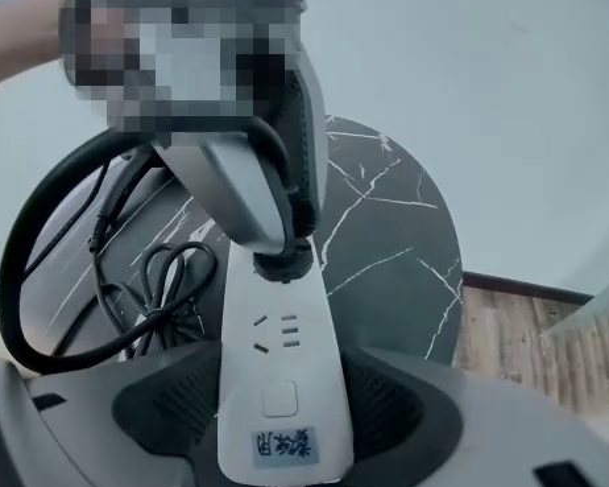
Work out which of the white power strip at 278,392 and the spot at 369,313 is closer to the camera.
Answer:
The white power strip at 278,392.
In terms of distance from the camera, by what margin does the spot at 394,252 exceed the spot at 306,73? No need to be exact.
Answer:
0.05 metres.
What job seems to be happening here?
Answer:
Something seems to be getting plugged into or unplugged from a power strip.
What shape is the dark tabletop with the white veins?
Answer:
Round
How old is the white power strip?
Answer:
Can't tell from the photo
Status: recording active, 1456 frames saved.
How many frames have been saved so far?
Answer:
1456 frames
